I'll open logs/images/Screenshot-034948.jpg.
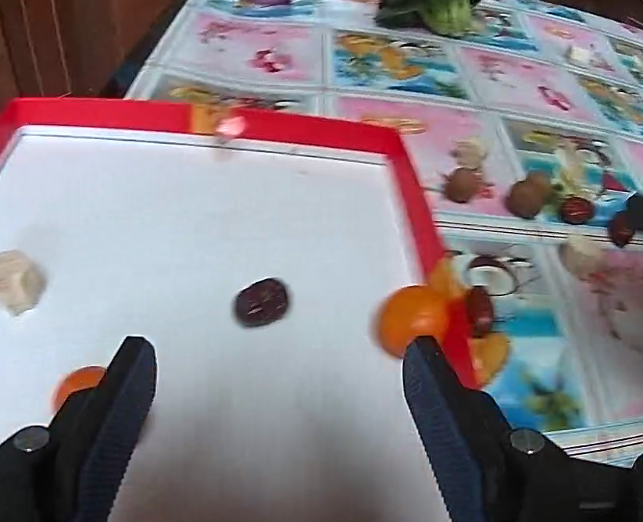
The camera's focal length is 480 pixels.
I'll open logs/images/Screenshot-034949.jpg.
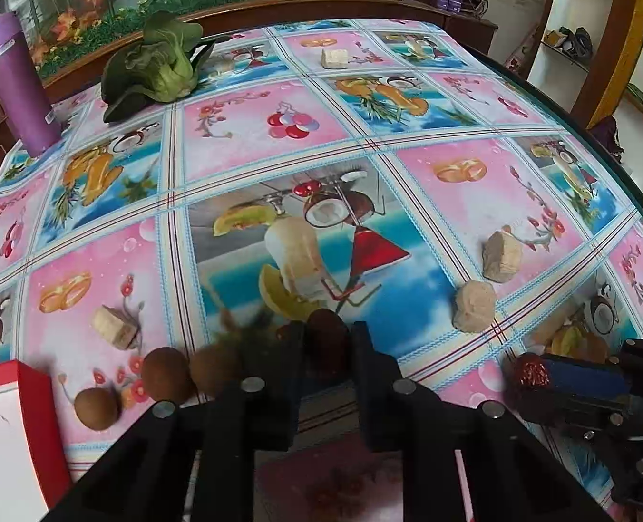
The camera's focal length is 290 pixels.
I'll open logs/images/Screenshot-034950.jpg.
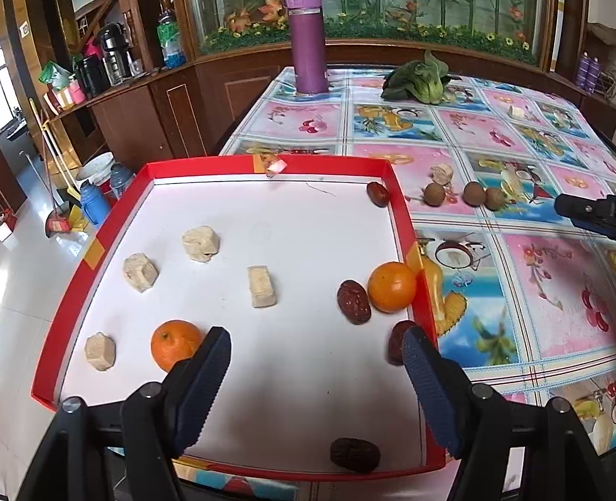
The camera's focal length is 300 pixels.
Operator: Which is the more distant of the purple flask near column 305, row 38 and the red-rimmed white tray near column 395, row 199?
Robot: The purple flask.
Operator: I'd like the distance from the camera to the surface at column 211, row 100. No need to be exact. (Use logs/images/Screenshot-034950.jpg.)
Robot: 1310 mm.
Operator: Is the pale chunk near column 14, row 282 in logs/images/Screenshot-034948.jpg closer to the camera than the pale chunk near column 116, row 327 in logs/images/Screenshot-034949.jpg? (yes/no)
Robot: No.
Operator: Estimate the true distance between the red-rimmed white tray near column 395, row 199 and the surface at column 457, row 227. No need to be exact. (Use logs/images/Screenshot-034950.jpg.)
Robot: 65 mm.
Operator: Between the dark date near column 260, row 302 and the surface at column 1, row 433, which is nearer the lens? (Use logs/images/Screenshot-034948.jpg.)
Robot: The surface at column 1, row 433.
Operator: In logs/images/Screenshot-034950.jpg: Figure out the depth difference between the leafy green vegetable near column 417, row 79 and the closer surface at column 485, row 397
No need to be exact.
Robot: 357 mm.
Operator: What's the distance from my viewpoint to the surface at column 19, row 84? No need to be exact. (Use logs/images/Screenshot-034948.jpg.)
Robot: 1239 mm.
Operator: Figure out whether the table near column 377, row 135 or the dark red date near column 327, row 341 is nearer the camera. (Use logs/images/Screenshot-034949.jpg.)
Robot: The dark red date.
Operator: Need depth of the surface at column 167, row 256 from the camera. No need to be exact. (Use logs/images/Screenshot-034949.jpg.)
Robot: 150 mm.
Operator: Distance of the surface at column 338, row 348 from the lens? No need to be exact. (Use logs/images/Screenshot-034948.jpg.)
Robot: 220 mm.
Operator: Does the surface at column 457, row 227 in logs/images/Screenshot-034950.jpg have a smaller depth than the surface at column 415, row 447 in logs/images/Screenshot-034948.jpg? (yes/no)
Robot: No.
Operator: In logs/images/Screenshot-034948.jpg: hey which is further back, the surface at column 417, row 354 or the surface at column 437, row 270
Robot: The surface at column 437, row 270.
